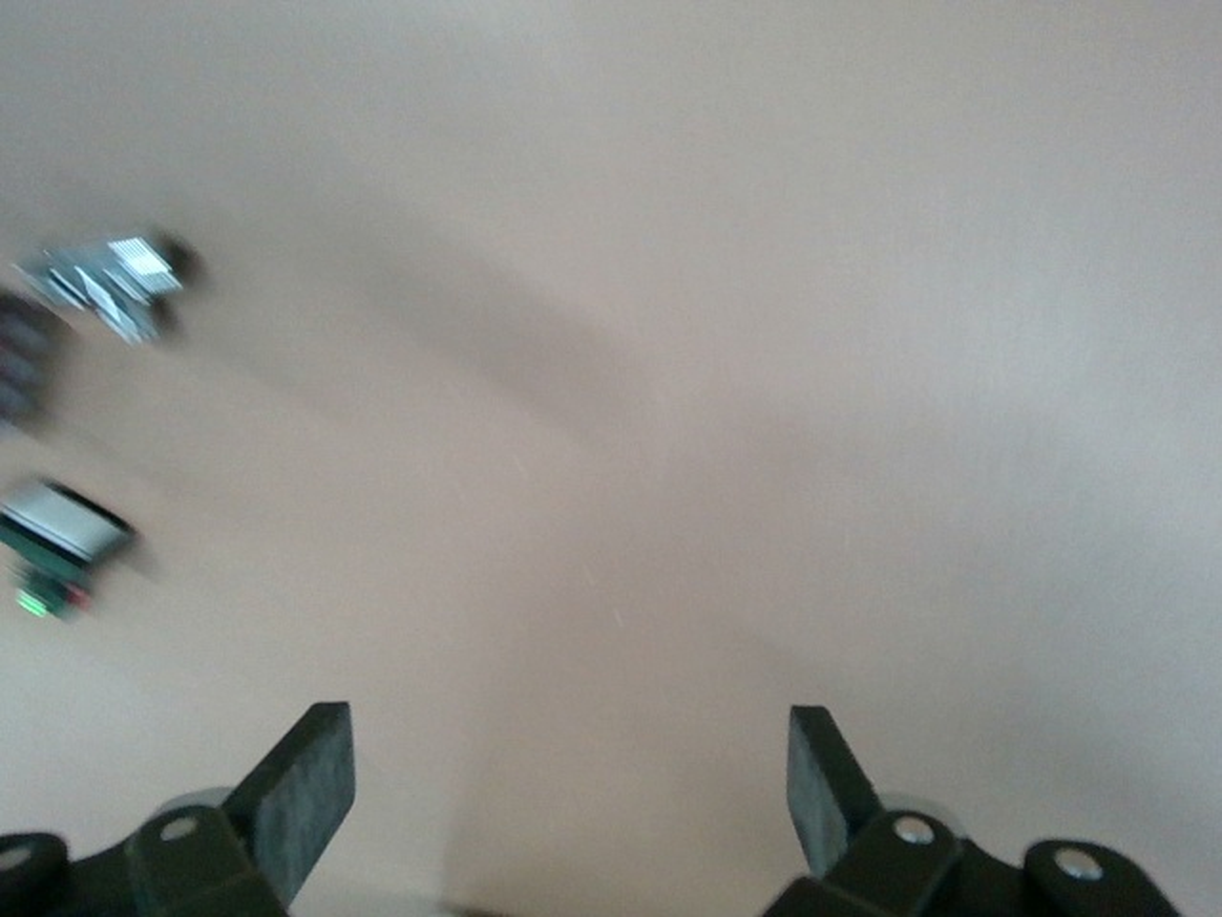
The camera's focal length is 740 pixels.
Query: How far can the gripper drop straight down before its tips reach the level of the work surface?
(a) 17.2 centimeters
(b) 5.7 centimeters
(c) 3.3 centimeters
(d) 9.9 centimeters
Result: a
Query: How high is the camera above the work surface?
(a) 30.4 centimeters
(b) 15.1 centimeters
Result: a
